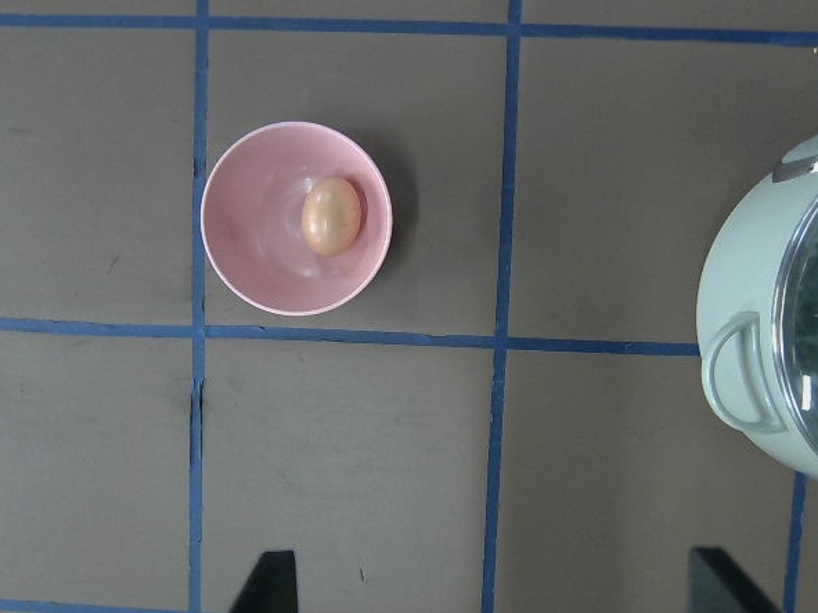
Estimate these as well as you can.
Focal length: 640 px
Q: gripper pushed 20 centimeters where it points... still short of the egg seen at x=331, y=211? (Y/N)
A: Y
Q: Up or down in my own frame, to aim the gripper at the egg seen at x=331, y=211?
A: up
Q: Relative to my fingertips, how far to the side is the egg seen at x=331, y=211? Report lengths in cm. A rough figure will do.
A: 9 left
